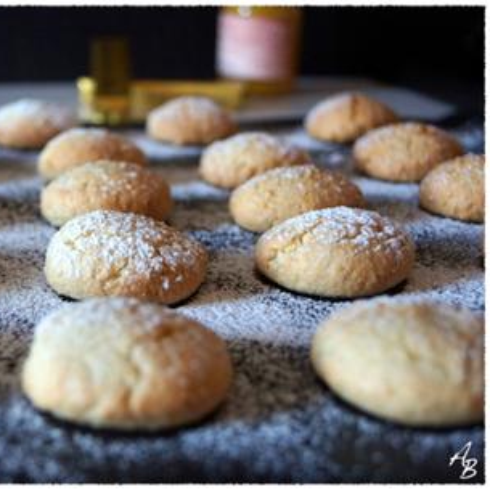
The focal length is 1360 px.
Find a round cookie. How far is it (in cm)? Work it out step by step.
Pixel: (126, 367)
Edges: (26, 360), (232, 373)
Apparent span = sqrt((232 - 26)^2 + (373 - 360)^2) = 206 px
Actual span ≈ 4.4 cm
Distance = focal length * actual span / apparent span = 1360 * 4.4 / 206 = 29.0 cm
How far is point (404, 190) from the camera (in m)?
0.414
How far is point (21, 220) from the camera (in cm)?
38.5
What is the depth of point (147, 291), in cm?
33.0
